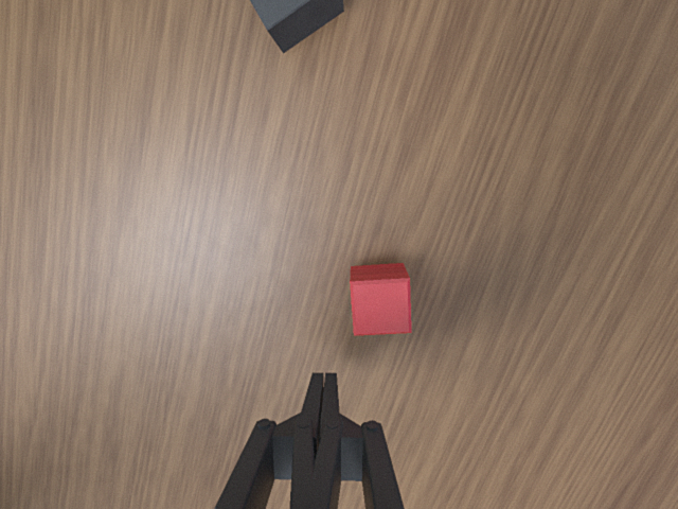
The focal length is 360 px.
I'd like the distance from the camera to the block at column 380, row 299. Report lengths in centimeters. about 16.7 centimeters
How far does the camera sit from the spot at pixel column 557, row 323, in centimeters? about 19.6 centimeters
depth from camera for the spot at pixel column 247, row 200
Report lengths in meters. about 0.186 meters
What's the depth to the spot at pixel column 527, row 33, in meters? about 0.161 meters
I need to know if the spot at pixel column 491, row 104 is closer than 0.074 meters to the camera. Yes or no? no
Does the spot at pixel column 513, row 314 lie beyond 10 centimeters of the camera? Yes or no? yes
